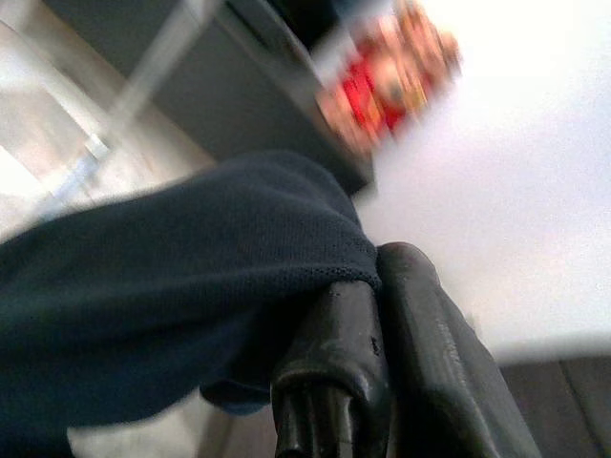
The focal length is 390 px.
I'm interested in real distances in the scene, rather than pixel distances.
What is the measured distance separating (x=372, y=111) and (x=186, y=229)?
1.290 metres

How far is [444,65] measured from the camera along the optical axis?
129.0 centimetres

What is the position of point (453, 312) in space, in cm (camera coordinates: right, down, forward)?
(2.6, 1.5, 6.6)

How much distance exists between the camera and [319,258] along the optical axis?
75 mm

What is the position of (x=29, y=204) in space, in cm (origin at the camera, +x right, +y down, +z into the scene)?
(-67.6, -5.2, 93.1)

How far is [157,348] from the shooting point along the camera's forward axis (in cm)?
7.8

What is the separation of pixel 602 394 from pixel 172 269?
112.9cm

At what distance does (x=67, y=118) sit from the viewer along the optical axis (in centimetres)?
113.1

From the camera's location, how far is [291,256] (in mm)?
76

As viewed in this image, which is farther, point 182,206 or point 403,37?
point 403,37

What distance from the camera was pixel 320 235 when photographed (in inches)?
3.15

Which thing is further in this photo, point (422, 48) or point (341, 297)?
point (422, 48)

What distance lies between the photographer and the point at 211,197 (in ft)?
0.301

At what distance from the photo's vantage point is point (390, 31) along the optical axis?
1.145 metres

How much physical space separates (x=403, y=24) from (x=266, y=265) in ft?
4.108

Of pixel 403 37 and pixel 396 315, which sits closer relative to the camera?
pixel 396 315

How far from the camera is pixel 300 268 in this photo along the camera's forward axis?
0.072 m

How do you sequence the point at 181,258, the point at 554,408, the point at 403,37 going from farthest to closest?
the point at 403,37
the point at 554,408
the point at 181,258

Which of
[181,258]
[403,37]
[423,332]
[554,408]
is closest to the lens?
[423,332]

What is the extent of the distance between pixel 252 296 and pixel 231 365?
0.021 metres

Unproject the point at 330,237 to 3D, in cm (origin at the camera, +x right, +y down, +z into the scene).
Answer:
(0.5, 0.2, 8.0)

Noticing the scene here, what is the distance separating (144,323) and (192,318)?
0.034 ft
